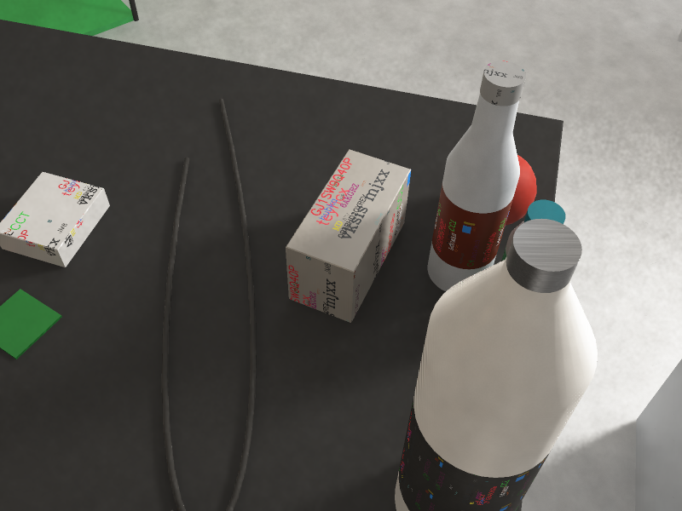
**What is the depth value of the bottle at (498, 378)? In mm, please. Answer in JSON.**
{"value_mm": 352}

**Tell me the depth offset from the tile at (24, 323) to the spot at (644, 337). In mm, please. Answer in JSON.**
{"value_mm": 758}

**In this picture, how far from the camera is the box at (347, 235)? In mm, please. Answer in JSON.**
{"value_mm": 629}

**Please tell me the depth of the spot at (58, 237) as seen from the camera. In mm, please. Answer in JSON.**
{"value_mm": 687}

